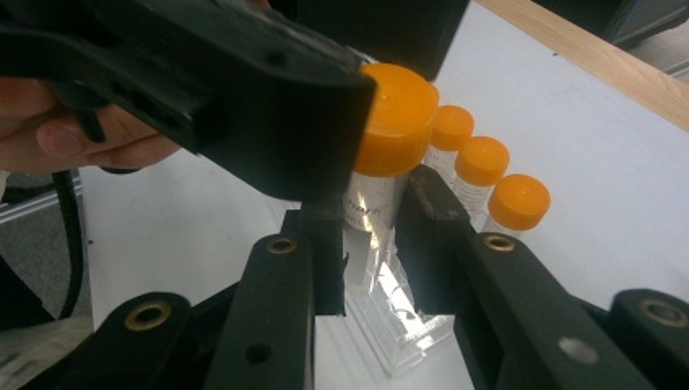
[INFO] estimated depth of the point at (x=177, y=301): 6.1 centimeters
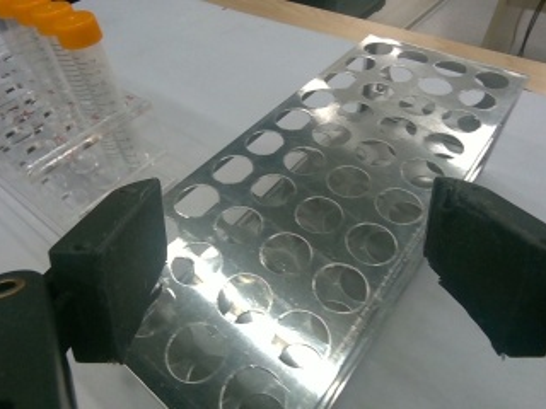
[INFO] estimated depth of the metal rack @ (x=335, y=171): 16.7 centimeters
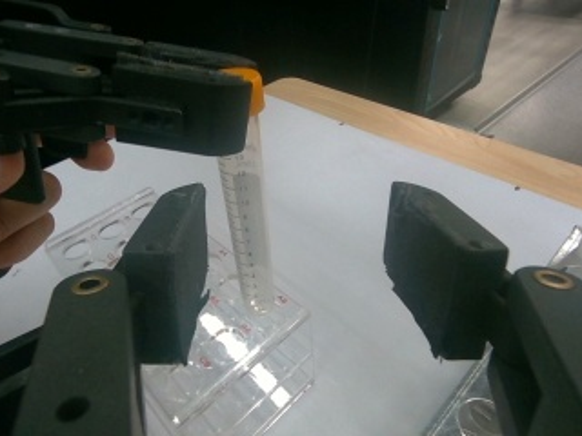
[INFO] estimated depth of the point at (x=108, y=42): 13.5 centimeters
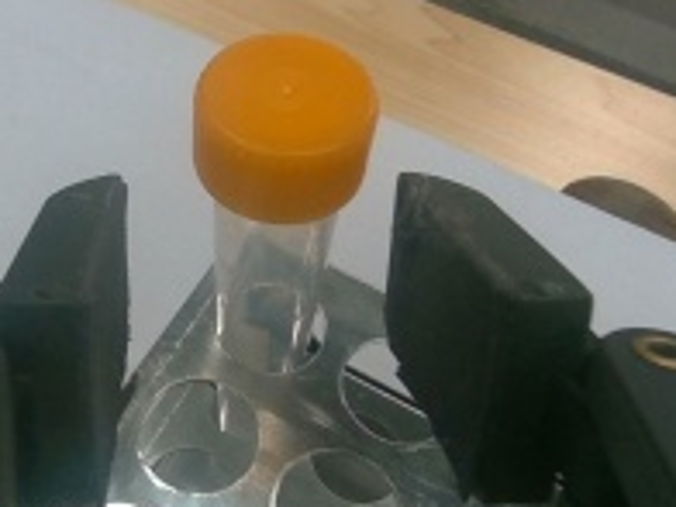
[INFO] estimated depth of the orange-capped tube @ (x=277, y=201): 8.4 centimeters
